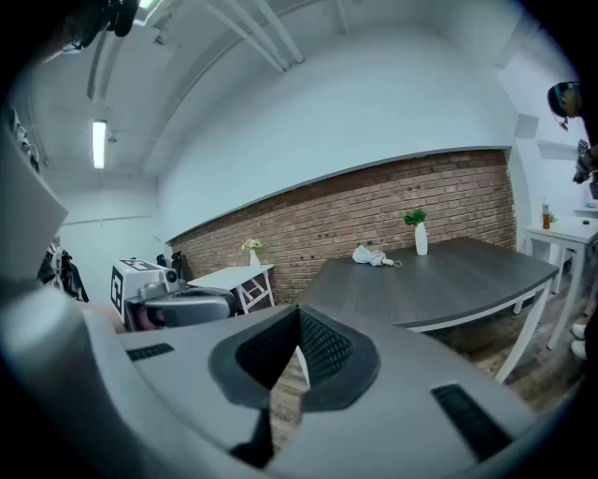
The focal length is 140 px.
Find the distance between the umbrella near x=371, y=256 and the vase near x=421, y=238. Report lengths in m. 0.352 m or so.
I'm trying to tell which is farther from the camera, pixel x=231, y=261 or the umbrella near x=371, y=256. Pixel x=231, y=261, it's more distant.
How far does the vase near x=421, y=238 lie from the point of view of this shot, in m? The vase near x=421, y=238 sits about 0.719 m away.
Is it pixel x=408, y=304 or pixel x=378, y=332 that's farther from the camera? Pixel x=408, y=304, I'd say.
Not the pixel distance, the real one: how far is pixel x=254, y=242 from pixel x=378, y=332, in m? I'd say 1.438 m.
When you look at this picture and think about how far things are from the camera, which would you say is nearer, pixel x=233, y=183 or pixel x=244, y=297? Pixel x=244, y=297 is closer.
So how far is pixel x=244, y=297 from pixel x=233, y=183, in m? They're about 1.175 m apart.
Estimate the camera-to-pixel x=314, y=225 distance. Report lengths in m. It's about 1.251 m away.
